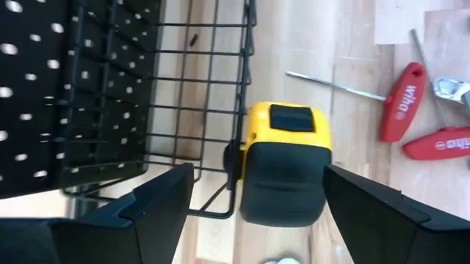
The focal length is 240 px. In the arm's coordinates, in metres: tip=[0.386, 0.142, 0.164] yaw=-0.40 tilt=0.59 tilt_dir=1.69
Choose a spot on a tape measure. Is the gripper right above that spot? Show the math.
Tape measure: at (285, 161)
Where the gripper would land: (267, 174)
Offset right in the picture ≈ 0.010 m
Offset up in the picture ≈ 0.007 m
Picture right, in the arm's axes = (cos(yaw), sin(yaw)) = (cos(-0.40), sin(-0.40)) = (0.921, -0.389)
Picture up, in the arm's axes = (-sin(yaw), cos(yaw)) = (0.389, 0.921)
Move = offset right × picture right + offset up × picture up = 0.010 × (0.921, -0.389) + 0.007 × (0.389, 0.921) = (0.012, 0.003) m
Target = tip + move = (0.386, 0.142) + (0.012, 0.003) = (0.398, 0.145) m
Length of the move = √(0.012² + 0.003²) = 0.012 m
Lined up (within 0.02 m)? 0.012 < 0.02, so yes
